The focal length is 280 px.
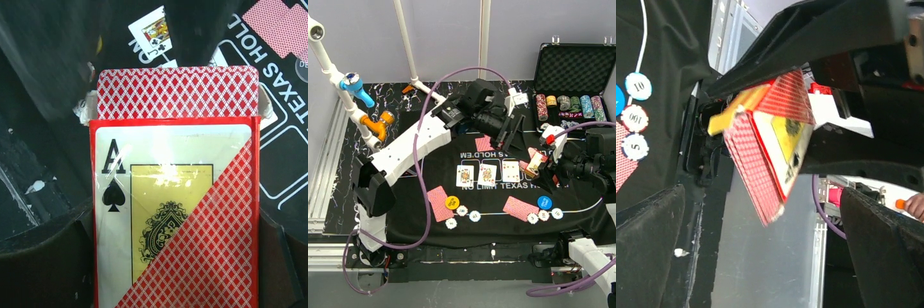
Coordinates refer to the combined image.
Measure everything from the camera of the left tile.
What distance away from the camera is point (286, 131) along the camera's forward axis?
1.254 feet

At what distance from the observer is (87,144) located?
40.5 cm

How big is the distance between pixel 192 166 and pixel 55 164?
0.342 metres

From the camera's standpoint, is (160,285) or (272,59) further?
(272,59)

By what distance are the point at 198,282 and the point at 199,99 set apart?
68 millimetres

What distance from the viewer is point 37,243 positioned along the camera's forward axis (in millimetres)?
76

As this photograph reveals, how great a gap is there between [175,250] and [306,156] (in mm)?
346

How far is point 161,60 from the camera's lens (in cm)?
40.6

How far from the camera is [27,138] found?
1.360 feet

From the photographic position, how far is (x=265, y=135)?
385 mm

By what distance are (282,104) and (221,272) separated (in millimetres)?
348

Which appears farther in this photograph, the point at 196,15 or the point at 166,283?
the point at 196,15

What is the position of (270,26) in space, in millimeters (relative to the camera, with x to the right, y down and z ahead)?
(172, -188, 397)

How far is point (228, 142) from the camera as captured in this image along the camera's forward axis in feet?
0.330

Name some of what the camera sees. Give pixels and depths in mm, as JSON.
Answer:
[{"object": "card box", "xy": [176, 212], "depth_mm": 103}]

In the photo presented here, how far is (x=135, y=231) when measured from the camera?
106 mm

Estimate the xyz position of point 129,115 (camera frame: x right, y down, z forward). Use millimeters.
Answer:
(-9, -15, 109)
